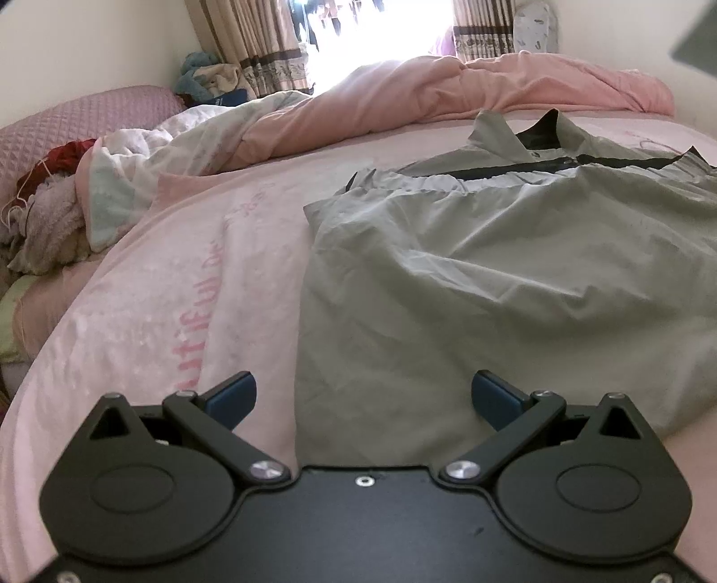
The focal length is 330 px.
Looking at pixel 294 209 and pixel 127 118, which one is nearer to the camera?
pixel 294 209

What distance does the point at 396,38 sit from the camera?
2309mm

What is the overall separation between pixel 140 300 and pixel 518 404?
347mm

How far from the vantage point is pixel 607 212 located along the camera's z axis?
0.212 metres

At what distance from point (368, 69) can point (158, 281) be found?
0.689m

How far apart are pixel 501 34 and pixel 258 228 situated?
104.40 inches

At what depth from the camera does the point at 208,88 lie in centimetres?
184.7

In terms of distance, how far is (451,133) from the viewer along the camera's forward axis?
1.902 feet

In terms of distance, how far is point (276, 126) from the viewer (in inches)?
26.73

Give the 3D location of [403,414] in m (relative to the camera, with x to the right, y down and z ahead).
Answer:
(0.018, 0.052, 0.140)

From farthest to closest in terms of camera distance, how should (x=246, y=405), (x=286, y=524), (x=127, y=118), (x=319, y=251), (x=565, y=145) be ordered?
(x=127, y=118), (x=565, y=145), (x=319, y=251), (x=246, y=405), (x=286, y=524)

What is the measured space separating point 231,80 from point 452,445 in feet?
8.276

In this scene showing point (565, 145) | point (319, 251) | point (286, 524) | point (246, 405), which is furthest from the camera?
point (565, 145)

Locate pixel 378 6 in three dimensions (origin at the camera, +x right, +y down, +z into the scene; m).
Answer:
(0.143, -2.521, 2.127)

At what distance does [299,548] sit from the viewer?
4.1cm

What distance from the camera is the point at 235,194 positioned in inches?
19.33

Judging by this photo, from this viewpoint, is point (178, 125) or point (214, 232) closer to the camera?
point (214, 232)

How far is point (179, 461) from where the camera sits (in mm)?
57

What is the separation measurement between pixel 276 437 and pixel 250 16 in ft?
8.597

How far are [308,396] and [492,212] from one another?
7.46 inches

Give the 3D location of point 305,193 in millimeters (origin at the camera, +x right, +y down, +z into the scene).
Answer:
(-73, -132, 418)

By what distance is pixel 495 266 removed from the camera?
0.200 m

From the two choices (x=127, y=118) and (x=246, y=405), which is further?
(x=127, y=118)
